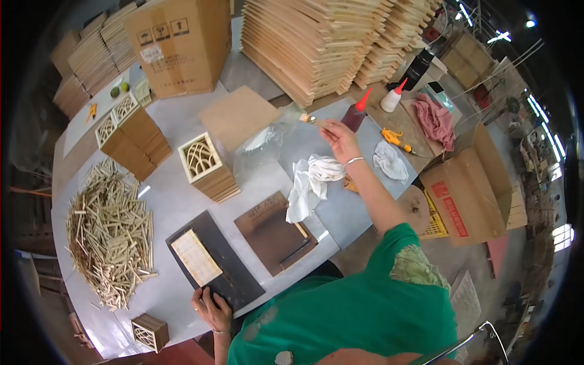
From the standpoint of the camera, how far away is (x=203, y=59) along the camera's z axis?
1.425 ft

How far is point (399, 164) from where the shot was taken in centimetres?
55.5

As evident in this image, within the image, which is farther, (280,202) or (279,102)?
(279,102)

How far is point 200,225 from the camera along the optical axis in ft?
1.446

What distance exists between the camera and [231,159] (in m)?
0.460

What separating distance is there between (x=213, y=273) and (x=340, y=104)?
0.685m

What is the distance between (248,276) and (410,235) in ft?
1.245

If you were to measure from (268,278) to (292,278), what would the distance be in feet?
0.195

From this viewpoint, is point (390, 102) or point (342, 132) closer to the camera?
point (342, 132)

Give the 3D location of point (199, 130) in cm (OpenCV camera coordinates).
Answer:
(-27.9, -15.1, 49.4)

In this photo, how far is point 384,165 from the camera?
1.809 feet

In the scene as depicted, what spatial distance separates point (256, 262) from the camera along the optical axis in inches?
16.82

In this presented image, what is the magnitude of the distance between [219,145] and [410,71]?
0.931 m

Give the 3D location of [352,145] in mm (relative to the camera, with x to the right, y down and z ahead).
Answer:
(144, -88, 429)

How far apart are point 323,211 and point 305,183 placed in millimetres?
89

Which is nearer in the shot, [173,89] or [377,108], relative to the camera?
[173,89]

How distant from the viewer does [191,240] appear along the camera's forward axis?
422 millimetres

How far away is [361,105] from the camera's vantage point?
1.617 feet

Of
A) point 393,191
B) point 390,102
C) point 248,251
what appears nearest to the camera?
point 248,251

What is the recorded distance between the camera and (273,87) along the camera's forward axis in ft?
2.041

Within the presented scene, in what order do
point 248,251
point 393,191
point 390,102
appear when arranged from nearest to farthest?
point 248,251 < point 393,191 < point 390,102

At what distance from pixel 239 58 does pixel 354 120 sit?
0.552 m

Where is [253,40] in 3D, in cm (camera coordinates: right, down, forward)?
(-15.0, -53.4, 54.8)
